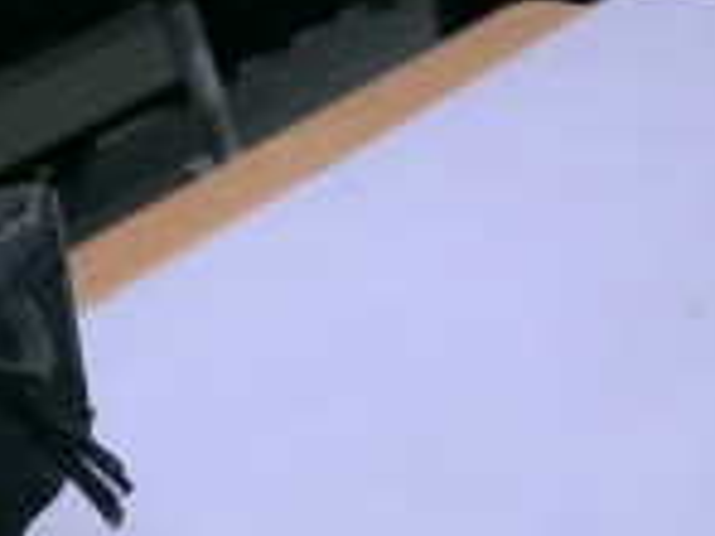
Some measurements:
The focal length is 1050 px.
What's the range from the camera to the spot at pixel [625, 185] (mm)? about 462 millimetres
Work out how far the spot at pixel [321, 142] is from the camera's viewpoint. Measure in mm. about 606 millimetres
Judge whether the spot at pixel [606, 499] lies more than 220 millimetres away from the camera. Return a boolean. true
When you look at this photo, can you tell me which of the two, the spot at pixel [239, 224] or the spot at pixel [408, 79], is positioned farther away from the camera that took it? the spot at pixel [408, 79]
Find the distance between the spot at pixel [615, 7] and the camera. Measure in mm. about 649 millimetres
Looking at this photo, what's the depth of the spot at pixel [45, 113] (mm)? about 1826 millimetres
